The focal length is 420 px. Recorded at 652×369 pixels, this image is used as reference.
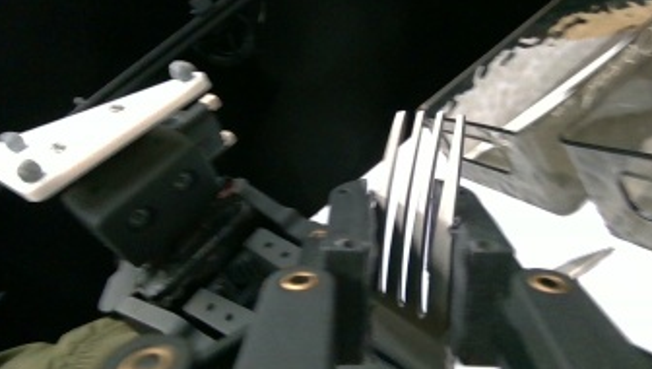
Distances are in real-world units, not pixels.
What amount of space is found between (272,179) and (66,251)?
1.787ft

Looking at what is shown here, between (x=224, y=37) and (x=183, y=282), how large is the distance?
1013 mm

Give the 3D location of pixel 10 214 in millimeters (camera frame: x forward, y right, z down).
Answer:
(1051, -744, 71)

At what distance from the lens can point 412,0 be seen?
1.106m

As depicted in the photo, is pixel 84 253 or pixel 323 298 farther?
pixel 84 253

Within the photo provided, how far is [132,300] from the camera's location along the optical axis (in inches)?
6.03

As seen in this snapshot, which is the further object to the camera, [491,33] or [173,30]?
[491,33]

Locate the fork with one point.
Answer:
(420, 212)

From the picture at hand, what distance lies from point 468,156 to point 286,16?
857 millimetres

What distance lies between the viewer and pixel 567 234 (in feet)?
0.879

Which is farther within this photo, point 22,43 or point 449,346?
point 22,43

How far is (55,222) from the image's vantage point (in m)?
1.081

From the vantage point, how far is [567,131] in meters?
0.257

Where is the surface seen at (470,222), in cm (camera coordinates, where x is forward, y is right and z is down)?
(8.2, 2.9, 0.8)

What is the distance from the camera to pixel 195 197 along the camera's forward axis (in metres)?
0.160

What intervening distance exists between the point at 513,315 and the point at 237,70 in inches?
43.92

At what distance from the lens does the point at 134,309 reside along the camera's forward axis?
0.149 meters

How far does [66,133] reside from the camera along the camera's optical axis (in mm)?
140
